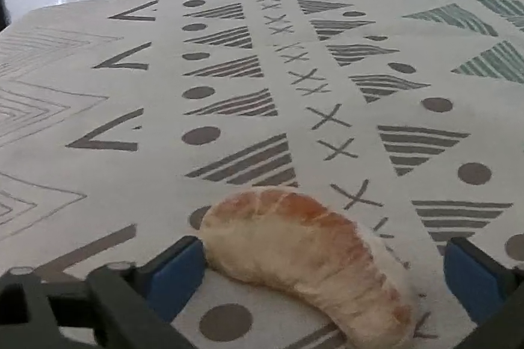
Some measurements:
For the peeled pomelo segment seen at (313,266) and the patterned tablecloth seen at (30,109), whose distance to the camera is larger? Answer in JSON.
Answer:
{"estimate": "patterned tablecloth"}
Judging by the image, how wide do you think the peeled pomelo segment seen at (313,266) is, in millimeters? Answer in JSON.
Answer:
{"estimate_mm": 34}
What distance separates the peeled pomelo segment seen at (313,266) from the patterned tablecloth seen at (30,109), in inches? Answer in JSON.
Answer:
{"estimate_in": 8.0}
